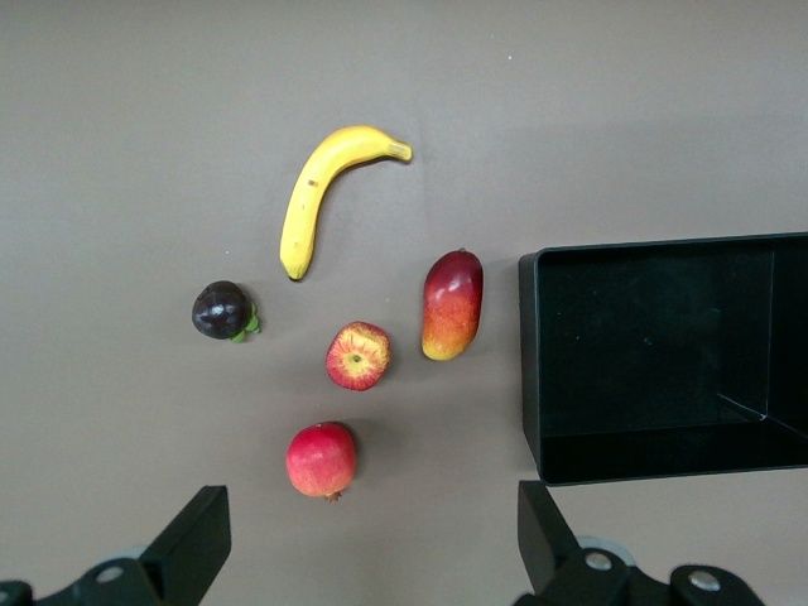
Query: What's the move from fingertips to the small dark purple fruit, per gripper axis? Roughly is fine.
Result: Left by 18 centimetres, then up by 2 centimetres, then forward by 35 centimetres.
Query: Would the apple at [357, 356] remain out ahead of the end effector after it moves 50 centimetres forward?
Result: Nope.
Query: Along the tool's pointing axis, how far past the tip is the banana? Roughly is fine.
Result: 36 centimetres.
Query: Where does the apple at [357, 356] sit, left or right, with respect to the gripper?
Result: Left.
Query: Operator here: in the gripper camera, should I jog up or down to aim at the banana?
Result: Up.
